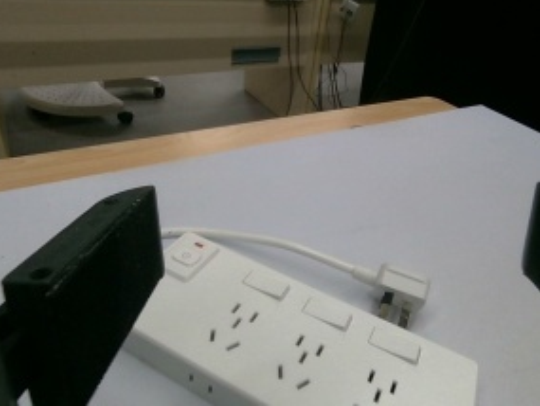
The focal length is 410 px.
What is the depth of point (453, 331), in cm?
28.9
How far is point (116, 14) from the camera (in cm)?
125.4
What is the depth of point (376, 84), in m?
1.60
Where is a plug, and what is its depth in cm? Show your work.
Pixel: (402, 287)
Opposite edges: (375, 288), (422, 305)
Apparent size = √((422 − 375)² + (305 − 288)²) = 50 px
Real size ≈ 3.2 cm
Depth = focal length × real size ÷ apparent size = 410 × 3.2 ÷ 50 = 26.2 cm
